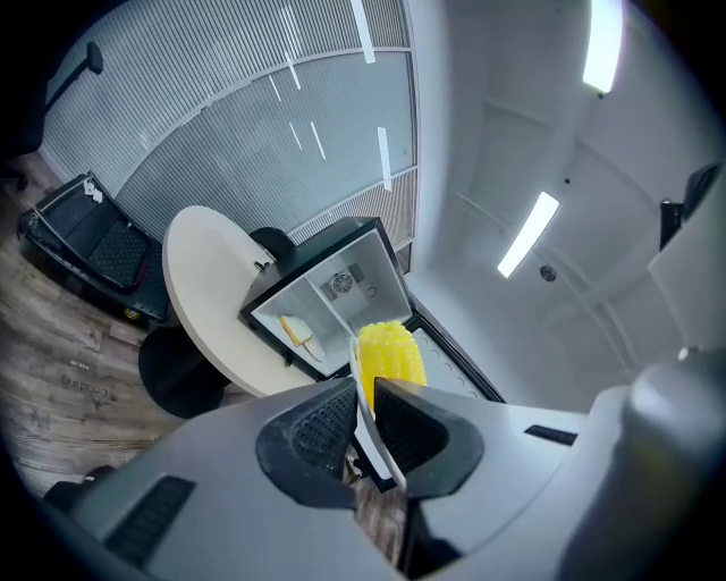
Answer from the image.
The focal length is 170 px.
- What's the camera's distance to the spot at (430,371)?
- 1.6 ft
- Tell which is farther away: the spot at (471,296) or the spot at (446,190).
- the spot at (471,296)
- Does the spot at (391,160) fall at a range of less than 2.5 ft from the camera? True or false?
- false
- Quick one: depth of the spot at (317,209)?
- 4.3 ft
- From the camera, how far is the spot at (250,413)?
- 0.2 ft
